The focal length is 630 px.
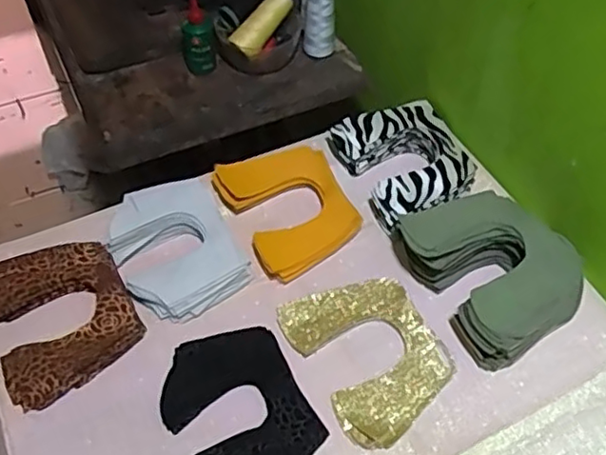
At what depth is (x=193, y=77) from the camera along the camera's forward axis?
90.6 centimetres

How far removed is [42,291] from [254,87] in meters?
0.417

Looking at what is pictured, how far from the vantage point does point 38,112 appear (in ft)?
6.523

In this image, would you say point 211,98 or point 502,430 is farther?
point 211,98

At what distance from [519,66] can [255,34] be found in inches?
14.75

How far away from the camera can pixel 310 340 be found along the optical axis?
650mm

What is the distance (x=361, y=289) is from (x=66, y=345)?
30.2 centimetres

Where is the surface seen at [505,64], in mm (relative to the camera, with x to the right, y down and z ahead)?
(234, -188, 725)

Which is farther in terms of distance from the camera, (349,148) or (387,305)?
(349,148)

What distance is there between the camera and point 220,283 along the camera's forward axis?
2.186 feet

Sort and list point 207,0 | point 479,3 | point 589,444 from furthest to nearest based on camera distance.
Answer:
point 207,0 → point 479,3 → point 589,444

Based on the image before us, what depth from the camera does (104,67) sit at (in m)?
0.951

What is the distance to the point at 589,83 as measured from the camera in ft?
2.003

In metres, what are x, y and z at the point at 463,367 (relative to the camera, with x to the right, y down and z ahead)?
(0.164, 0.143, 0.642)

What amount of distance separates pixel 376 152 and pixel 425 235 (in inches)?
6.13

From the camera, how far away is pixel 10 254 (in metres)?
0.702

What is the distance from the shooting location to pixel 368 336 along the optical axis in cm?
65.5

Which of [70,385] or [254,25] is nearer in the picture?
[70,385]

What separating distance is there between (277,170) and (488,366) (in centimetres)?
32.6

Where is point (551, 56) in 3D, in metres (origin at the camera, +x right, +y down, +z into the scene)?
(0.257, -0.177, 0.648)

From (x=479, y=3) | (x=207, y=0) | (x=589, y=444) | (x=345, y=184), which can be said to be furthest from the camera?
(x=207, y=0)

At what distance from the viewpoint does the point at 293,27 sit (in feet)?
3.029

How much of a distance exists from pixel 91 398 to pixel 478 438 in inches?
14.92
